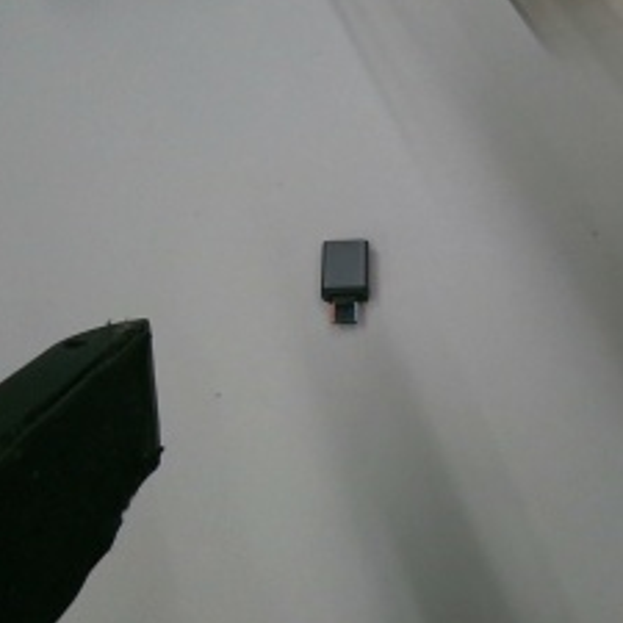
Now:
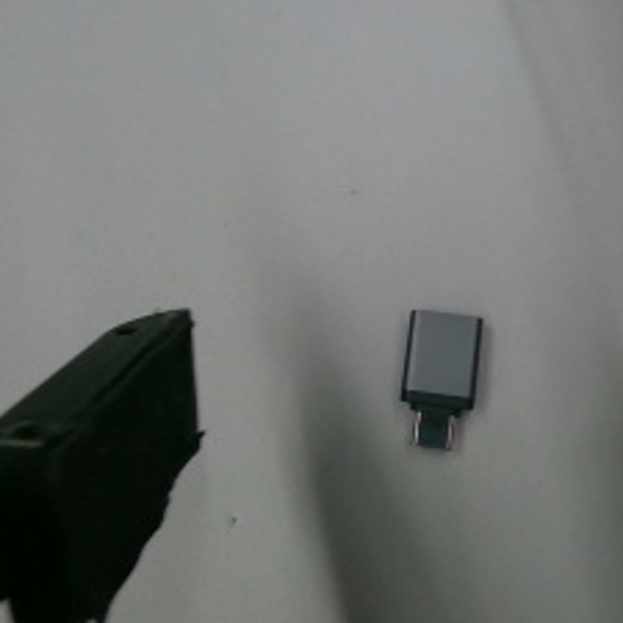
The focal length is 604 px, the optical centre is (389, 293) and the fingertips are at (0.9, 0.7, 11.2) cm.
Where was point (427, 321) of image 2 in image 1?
[333, 247]
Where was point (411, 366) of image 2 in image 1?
[325, 275]
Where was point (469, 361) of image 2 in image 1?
[362, 266]
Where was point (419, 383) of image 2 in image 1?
[331, 283]
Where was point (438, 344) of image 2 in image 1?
[342, 259]
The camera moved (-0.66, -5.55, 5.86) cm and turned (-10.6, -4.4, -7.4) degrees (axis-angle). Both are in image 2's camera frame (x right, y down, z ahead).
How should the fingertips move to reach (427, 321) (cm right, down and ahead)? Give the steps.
Same point in image 1: (333, 247)
Lens distortion: small
Corrected for the turn = (333, 247) rotated by (10.6, 4.4, 7.4) degrees = (392, 128)
Shift in y = 128 - 321 = -193 px
Pixels from centre = 128 - 293 = -165 px
Depth = (focal length * move down - pixels from centre * move ahead) / shift = (604 * (-5.55) - (-165) * 5.86) / (-193) = (-3352.2 - (-966.9)) / (-193) = -2385.3 / (-193) = 12.4 cm
Right of the camera = (x - centre x) * depth / focal length = (427 - 389) * 12.4 / 604 = 0.8 cm
Down from the camera = (y - centre y) * depth / focal length = (321 - 293) * 12.4 / 604 = 0.6 cm
From the fingertips = (right, down, depth) - fingertips = (0.8, 0.6, 12.4) - (0.9, 0.7, 11.2) = (-0.1, -0.1, 1.2) cm
Would closing now pinch that exact spot? maybe
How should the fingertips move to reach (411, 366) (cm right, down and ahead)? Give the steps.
Same point in image 1: (325, 275)
Lens distortion: small
Corrected for the turn = (325, 275) rotated by (10.6, 4.4, 7.4) degrees = (381, 157)
Shift in y = 157 - 366 = -209 px
Pixels from centre = 157 - 293 = -136 px
Depth = (focal length * move down - pixels from centre * move ahead) / shift = (604 * (-5.55) - (-136) * 5.86) / (-209) = (-3352.2 - (-796.96)) / (-209) = -2555.24 / (-209) = 12.2 cm
Right of the camera = (x - centre x) * depth / focal length = (411 - 389) * 12.2 / 604 = 0.4 cm
Down from the camera = (y - centre y) * depth / focal length = (366 - 293) * 12.2 / 604 = 1.5 cm
From the fingertips = (right, down, depth) - fingertips = (0.4, 1.5, 12.2) - (0.9, 0.7, 11.2) = (-0.5, 0.8, 1.0) cm
Would closing now pinch that exact spot? maybe
